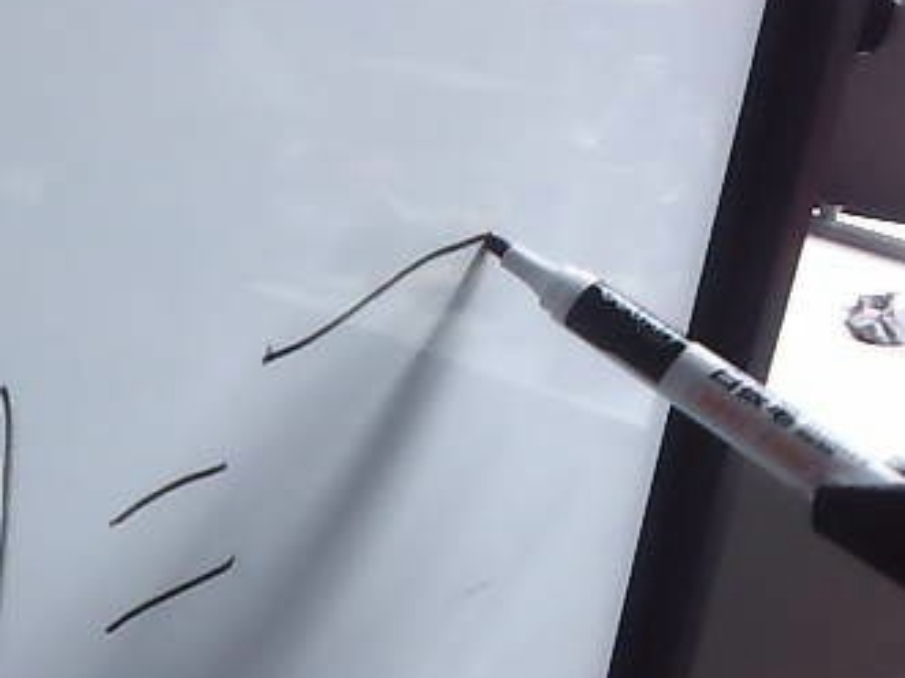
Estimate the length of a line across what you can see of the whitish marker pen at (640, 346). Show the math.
Physical size ≈ 10.8 cm
Edge pixels: (490, 250), (851, 482)
Apparent size = √((851 - 490)² + (482 - 250)²) = 429 px
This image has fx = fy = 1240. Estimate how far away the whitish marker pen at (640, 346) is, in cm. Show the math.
Depth = focal length · physical size / apparent size = 1240 · 10.8 / 429 = 31.2 cm
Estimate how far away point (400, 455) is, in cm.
33.4
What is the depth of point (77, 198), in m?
0.23
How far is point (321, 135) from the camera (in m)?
0.27
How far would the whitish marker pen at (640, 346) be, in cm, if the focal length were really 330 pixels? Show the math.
Depth = focal length · physical size / apparent size = 330 · 10.8 / 429 = 8.3 cm
